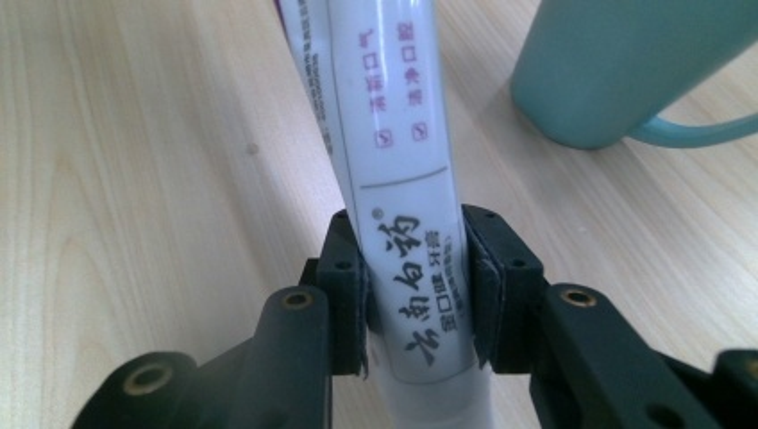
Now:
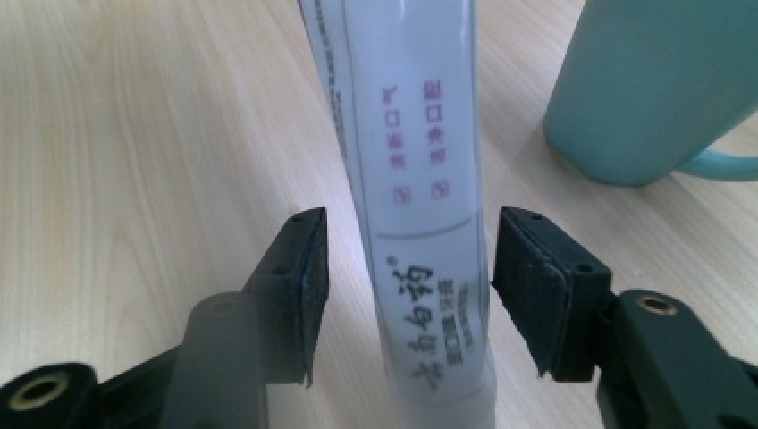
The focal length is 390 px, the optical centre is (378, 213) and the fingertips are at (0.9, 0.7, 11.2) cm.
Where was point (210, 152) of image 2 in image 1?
[165, 84]
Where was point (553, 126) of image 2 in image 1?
[518, 85]
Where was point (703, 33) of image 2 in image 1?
out of view
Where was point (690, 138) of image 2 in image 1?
[641, 102]
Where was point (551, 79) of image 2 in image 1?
[521, 37]
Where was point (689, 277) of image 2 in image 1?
[626, 236]
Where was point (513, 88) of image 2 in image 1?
[484, 43]
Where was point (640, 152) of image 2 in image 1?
[596, 114]
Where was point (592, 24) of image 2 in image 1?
out of view
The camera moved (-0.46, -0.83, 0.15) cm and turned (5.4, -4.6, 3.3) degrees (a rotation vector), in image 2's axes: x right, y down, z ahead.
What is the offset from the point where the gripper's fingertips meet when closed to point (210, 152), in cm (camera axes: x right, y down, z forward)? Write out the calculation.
Same point in image 1: (165, 84)
Lens distortion: small, but the shift is too small to rely on once the turn is undone
Depth ≈ 21.1 cm
Right of the camera = (x - centre x) · depth / focal length = (210 - 378) · 21.1 / 390 = -9.1 cm
Down from the camera = (y - centre y) · depth / focal length = (152 - 213) · 21.1 / 390 = -3.3 cm
From the fingertips = (right, down, depth) - fingertips = (-9.1, -3.3, 21.1) - (0.9, 0.7, 11.2) = (-10.0, -4.0, 9.9) cm
Would closing now pinch that exact spot? no
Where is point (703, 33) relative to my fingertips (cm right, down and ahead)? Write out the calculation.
Same point in image 1: out of view, so can't triangulate
Depth ≈ 12.7 cm
Right of the camera ≈ 10.7 cm
Down from the camera ≈ -6.0 cm
From the fingertips = (right, down, depth) - fingertips = (10.7, -6.0, 12.7) - (0.9, 0.7, 11.2) = (9.8, -6.7, 1.5) cm
Would closing now pinch that exact spot? no
